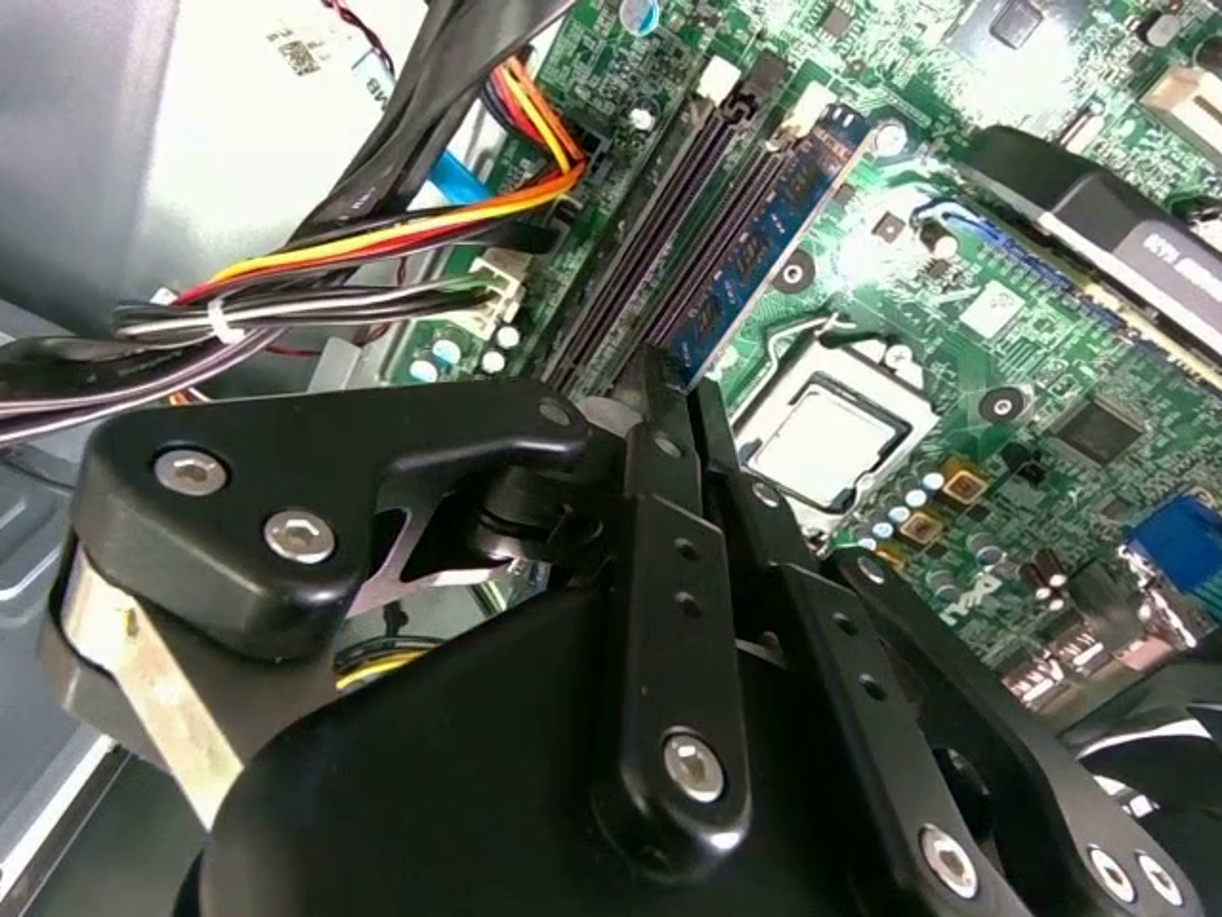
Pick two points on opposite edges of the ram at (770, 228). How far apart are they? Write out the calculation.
Real size ~ 6.3 cm
Opposite edges: (680, 364), (849, 110)
Size in the image = sqrt((849 - 680)**2 + (364 - 110)**2) = 305 px
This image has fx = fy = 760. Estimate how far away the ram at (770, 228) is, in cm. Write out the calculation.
Distance from the camera = focal length * real size / size in the image = 760 * 6.3 / 305 = 15.7 cm
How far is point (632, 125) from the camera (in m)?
0.171
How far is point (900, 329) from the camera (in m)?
0.207
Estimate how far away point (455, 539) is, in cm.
11.3
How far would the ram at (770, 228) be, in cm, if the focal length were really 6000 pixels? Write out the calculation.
Distance from the camera = focal length * real size / size in the image = 6000 * 6.3 / 305 = 123.9 cm
